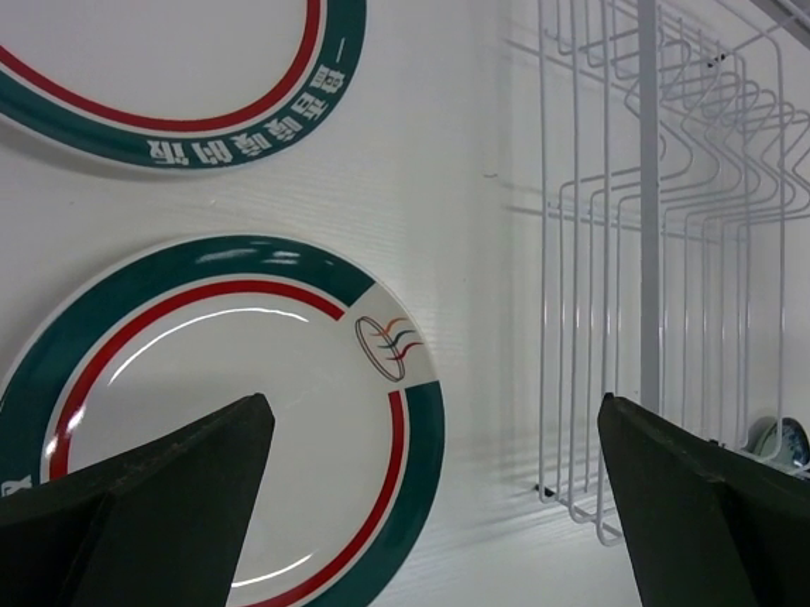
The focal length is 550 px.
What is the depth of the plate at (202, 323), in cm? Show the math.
True size ≈ 19.8 cm
Opposite edges: (81, 291), (397, 568)
Apparent size = √((397 − 81)² + (568 − 291)²) = 420 px
Depth = focal length × true size / apparent size = 550 × 19.8 / 420 = 25.9 cm
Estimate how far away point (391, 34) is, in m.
0.308
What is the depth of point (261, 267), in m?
0.256
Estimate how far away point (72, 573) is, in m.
0.072
